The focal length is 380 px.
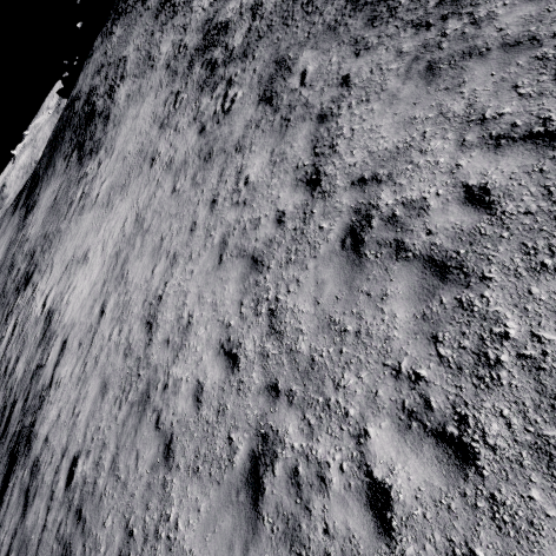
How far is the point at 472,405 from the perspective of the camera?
410 cm

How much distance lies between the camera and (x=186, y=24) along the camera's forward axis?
95.7 ft

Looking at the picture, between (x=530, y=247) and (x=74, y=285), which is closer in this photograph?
(x=530, y=247)

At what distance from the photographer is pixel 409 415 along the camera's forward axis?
4.48 m

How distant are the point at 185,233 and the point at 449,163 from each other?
26.2 ft

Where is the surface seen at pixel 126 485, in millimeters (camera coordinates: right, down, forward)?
(-3068, 4192, 7394)

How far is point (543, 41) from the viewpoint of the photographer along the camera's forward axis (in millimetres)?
5966

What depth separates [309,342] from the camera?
19.9 ft

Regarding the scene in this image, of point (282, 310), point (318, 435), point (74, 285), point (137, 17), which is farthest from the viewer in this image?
point (137, 17)

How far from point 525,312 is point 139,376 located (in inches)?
323

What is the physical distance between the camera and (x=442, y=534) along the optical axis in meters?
3.71

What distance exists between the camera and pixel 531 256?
14.7 ft

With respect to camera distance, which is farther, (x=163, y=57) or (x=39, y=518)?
(x=163, y=57)

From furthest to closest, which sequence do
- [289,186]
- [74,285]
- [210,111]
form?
1. [74,285]
2. [210,111]
3. [289,186]

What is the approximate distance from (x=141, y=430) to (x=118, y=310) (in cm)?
549

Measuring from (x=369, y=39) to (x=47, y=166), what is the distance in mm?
60539

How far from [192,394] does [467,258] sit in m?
5.45

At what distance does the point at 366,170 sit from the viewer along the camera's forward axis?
726 centimetres

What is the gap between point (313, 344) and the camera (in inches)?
235

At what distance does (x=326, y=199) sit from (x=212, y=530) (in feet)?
19.8

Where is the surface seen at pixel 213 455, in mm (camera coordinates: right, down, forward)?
(-1093, 2971, 6225)

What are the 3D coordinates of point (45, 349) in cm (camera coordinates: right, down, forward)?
(-1026, 314, 1601)

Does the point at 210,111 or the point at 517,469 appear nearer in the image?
the point at 517,469
